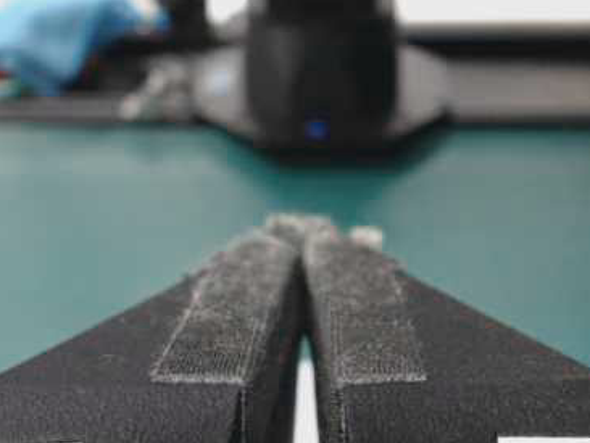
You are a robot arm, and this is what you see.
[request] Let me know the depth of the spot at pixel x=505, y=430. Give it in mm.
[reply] Roughly 78 mm.
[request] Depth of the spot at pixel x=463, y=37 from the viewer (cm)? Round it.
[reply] Approximately 88 cm.
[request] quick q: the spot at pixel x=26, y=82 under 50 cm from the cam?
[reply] No.
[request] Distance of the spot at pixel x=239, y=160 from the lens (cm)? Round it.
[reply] 77 cm or so.
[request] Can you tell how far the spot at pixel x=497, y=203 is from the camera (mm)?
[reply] The depth is 710 mm.
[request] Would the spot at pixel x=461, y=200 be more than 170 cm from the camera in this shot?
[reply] No.
